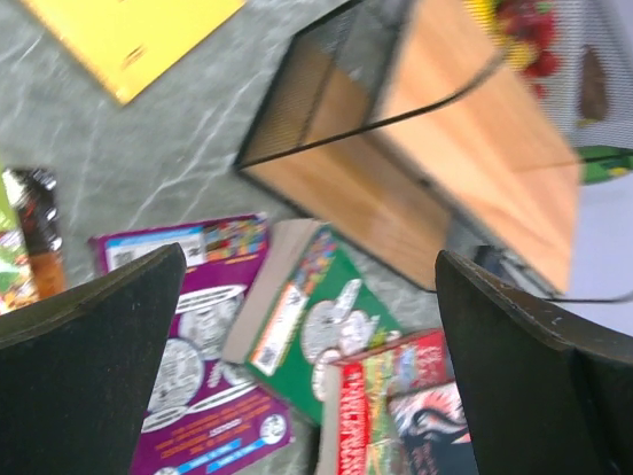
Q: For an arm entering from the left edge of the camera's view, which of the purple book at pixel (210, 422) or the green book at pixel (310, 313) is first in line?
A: The purple book.
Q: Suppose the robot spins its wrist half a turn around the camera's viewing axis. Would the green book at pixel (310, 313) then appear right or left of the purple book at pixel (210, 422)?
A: Left.
